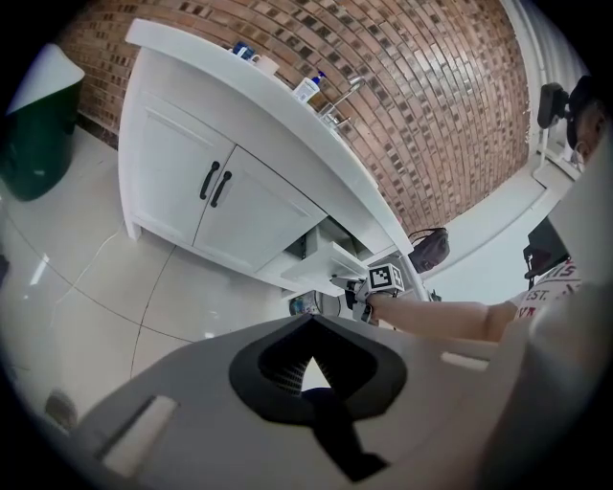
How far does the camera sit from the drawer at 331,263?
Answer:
39.8 cm
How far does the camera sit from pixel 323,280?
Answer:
48.3 cm
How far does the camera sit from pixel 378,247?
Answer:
53.3 cm
